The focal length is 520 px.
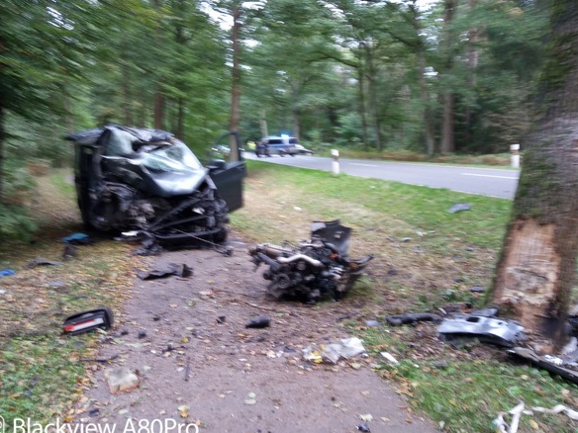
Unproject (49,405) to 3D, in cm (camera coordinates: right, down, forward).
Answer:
(-155, 123, 340)

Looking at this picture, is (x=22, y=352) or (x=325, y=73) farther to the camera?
(x=325, y=73)

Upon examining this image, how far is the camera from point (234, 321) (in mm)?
5327

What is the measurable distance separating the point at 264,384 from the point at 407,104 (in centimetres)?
3306

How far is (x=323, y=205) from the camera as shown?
14.2 metres

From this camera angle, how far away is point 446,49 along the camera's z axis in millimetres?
26596

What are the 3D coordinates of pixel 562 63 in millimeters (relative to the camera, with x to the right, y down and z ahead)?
(2451, -1369, 4668)

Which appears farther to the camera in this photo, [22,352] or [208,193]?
[208,193]

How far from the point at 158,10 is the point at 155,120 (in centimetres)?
613

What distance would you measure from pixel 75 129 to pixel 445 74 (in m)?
18.6

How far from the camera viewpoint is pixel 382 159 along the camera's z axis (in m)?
30.7

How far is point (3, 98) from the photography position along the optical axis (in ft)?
26.9

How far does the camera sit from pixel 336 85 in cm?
4671

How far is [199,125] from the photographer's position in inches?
751

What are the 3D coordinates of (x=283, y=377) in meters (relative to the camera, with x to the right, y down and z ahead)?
(-0.04, 1.25, 4.06)

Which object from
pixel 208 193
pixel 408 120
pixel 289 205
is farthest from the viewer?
pixel 408 120

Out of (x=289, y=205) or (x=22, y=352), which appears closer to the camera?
(x=22, y=352)

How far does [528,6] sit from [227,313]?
22821mm

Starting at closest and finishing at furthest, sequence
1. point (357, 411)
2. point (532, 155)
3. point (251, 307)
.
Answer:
point (357, 411) < point (532, 155) < point (251, 307)

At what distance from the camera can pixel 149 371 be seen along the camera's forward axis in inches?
160

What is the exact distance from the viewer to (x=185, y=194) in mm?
8404

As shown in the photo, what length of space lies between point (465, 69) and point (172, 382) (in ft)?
87.4

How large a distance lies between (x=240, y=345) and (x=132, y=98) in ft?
42.1
